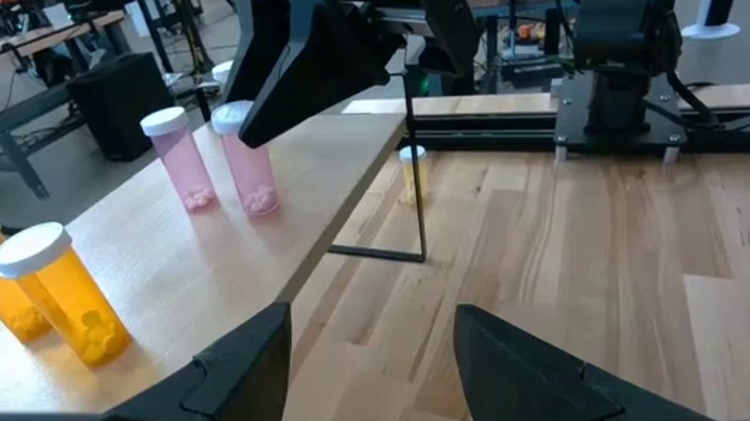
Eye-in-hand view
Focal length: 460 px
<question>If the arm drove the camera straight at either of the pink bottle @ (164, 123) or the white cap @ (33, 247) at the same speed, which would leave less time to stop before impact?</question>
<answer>the white cap</answer>
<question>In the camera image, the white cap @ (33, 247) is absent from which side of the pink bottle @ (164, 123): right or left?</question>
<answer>right</answer>
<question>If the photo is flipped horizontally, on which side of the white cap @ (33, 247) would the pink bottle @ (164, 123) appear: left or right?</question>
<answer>left</answer>
